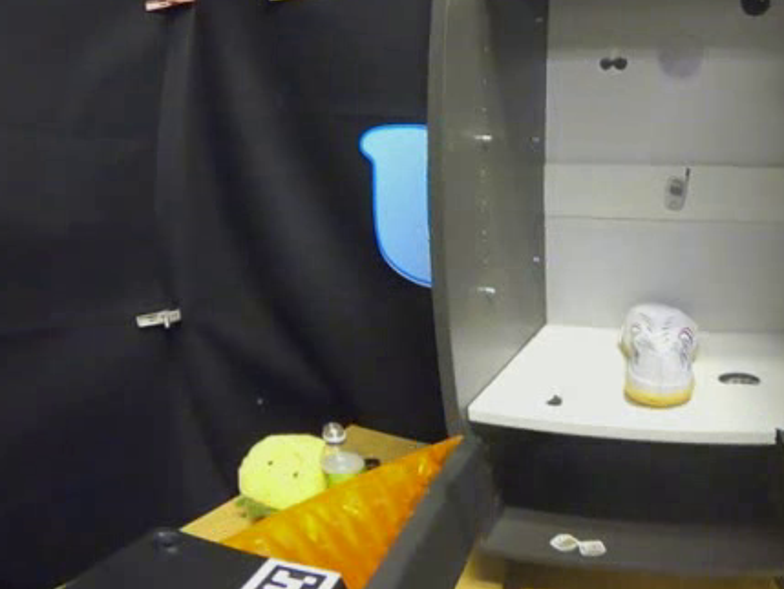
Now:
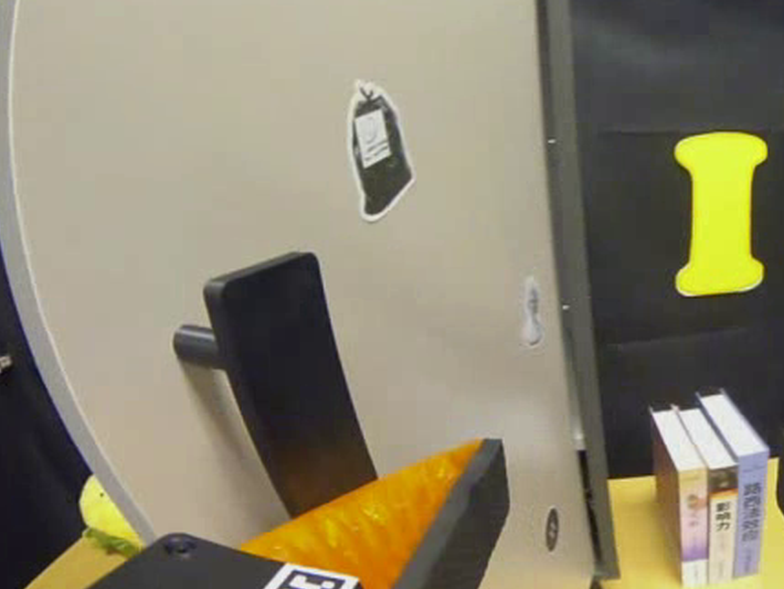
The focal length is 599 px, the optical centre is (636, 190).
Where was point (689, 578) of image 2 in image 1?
out of view
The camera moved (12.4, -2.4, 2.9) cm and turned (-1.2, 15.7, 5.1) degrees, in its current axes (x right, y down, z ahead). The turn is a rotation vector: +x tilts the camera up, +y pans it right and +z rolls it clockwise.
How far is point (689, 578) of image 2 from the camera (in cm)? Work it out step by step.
Same point in image 1: out of view, so can't triangulate
Estimated depth ≈ 57.2 cm
